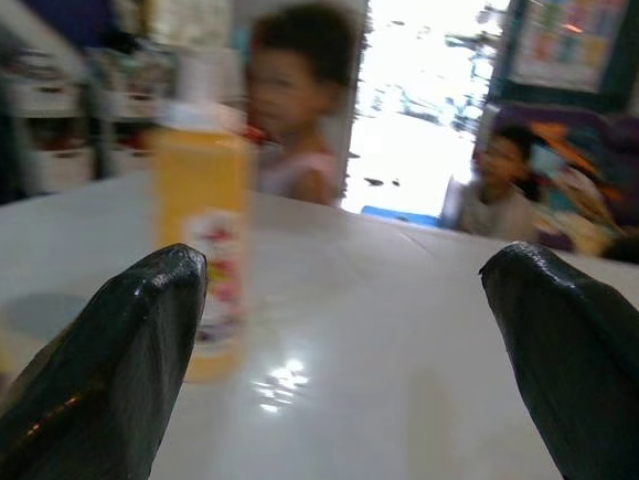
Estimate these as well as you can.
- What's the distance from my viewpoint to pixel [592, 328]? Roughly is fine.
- ~7 cm
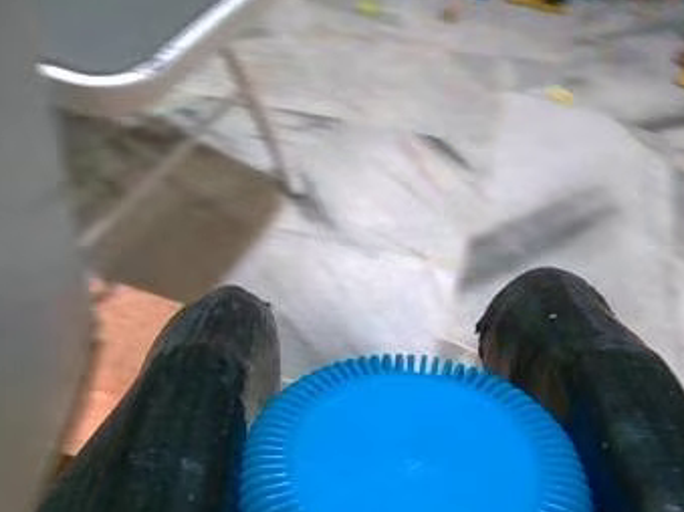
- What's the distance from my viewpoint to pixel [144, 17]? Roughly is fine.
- ~87 cm
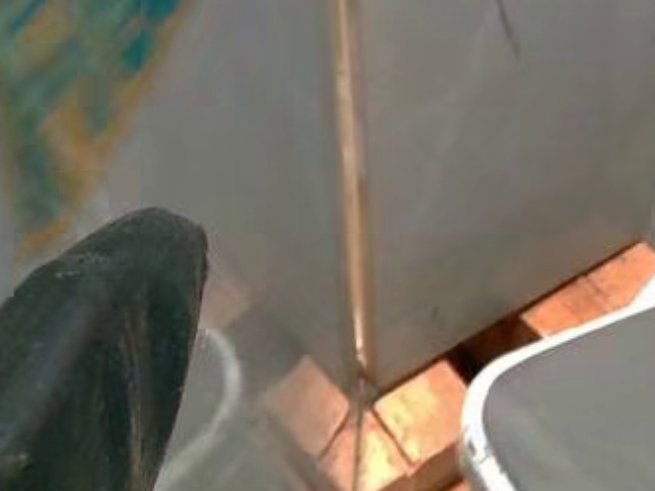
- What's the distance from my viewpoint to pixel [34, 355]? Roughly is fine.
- ~7 cm
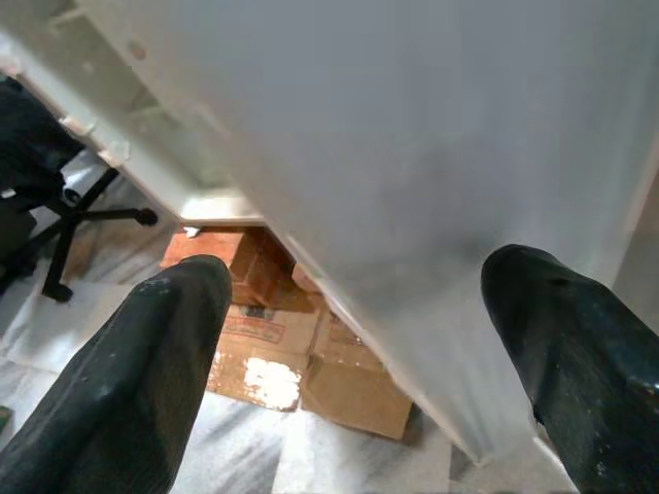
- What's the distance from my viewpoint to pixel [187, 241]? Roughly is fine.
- ~93 cm
